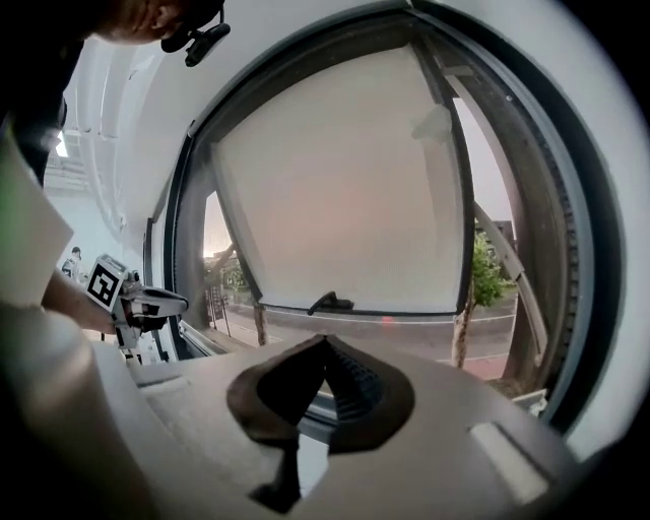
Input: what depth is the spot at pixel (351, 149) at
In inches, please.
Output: It's roughly 13.6 in from the lens.
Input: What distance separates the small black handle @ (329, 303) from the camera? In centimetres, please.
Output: I'd estimate 52.4 cm.
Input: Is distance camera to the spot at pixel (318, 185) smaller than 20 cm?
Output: no
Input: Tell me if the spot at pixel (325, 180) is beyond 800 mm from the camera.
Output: no
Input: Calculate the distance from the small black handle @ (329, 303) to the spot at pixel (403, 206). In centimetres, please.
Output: The distance is about 38.0 cm.
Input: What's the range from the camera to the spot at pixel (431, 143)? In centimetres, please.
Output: The spot at pixel (431, 143) sits about 26.3 cm away.
